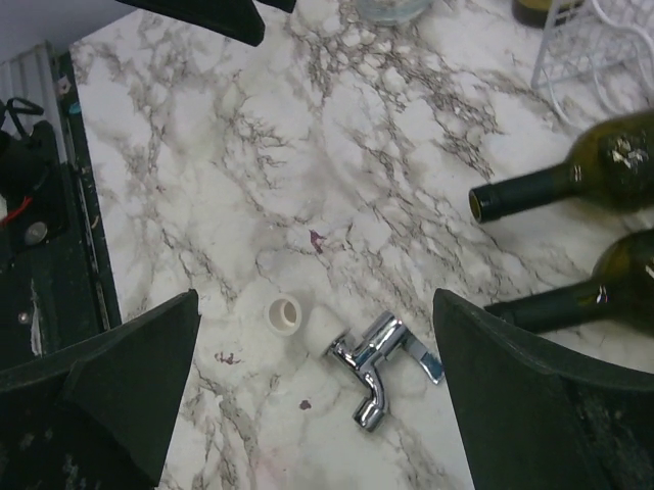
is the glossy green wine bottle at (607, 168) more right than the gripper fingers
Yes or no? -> yes
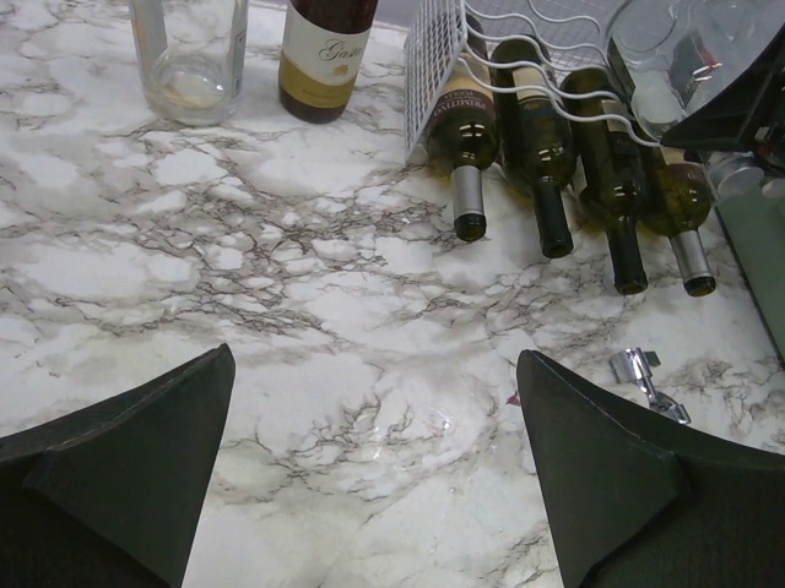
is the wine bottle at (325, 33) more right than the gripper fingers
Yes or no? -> no
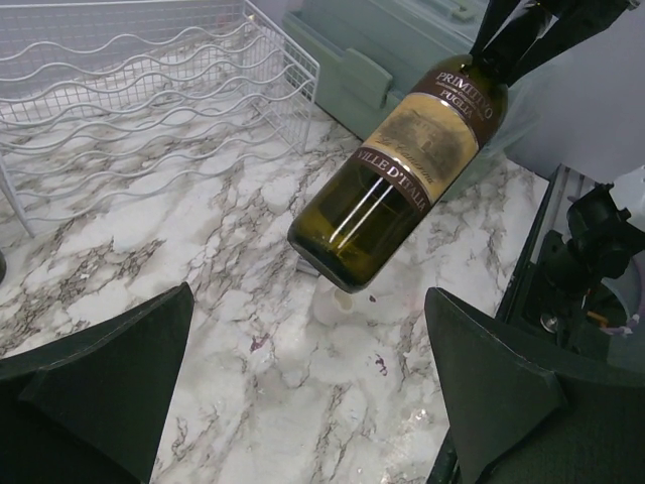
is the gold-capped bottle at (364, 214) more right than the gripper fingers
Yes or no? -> yes
